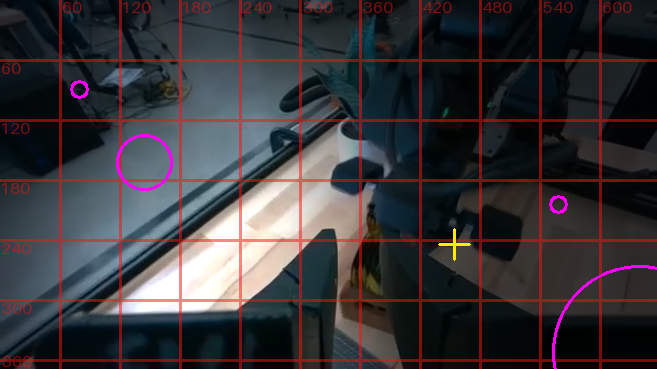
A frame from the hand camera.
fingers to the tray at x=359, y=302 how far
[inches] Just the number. 11.5
